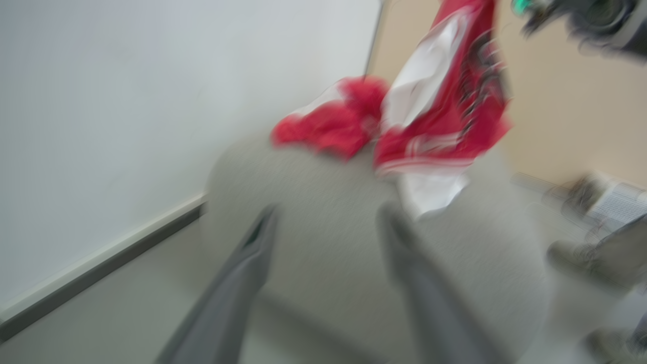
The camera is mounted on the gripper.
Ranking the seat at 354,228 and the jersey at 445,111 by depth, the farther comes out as the seat.
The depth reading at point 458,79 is 10.6 inches.
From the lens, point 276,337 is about 19.3 inches away.
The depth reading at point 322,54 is 38.8 inches.
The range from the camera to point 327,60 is 40.7 inches.
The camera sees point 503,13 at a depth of 43.1 inches.
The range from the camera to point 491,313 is 11.4 inches.
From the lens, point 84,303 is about 18.3 inches away.
